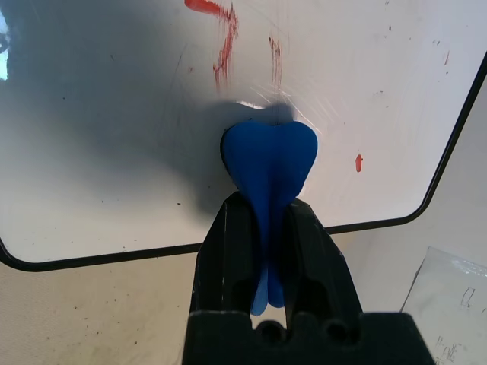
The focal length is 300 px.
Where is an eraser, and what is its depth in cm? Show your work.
Position in the image: (271, 163)
Edges: (269, 124), (269, 303)
Span in pixels = 303 − 124 = 179 px
Actual span ≈ 6.8 cm
Depth = focal length × actual span ÷ span in pixels = 300 × 6.8 ÷ 179 = 11.4 cm
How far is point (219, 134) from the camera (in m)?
0.12
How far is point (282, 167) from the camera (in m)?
0.11
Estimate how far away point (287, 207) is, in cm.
10.9
